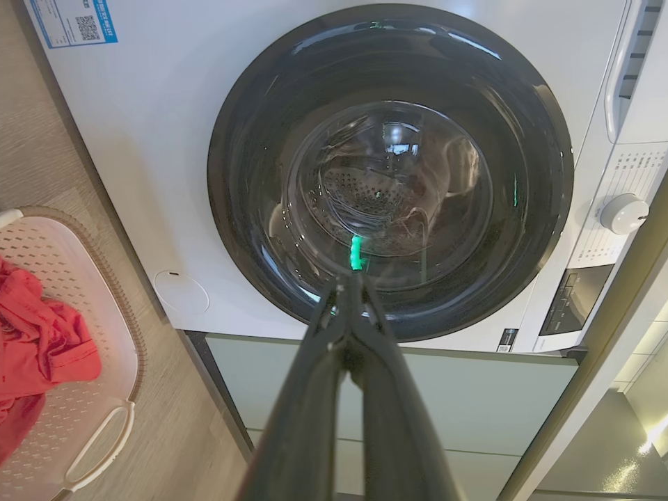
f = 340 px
How much farther away does pixel (519, 249) sit than pixel (332, 38)?

10.2 cm

Next: pixel (108, 412) or pixel (42, 472), which is closer to the camera?

Pixel (42, 472)

Do you think pixel (392, 21) or the basket at (108, 361) is closer to the camera?

Pixel (392, 21)

What is the distance between the camera and pixel (3, 108)?

43.9 cm

Estimate the camera's range to pixel (583, 303).

51.6 cm

What's the length of the vector from the basket at (108, 361) to pixel (332, 38)?

51.0 cm

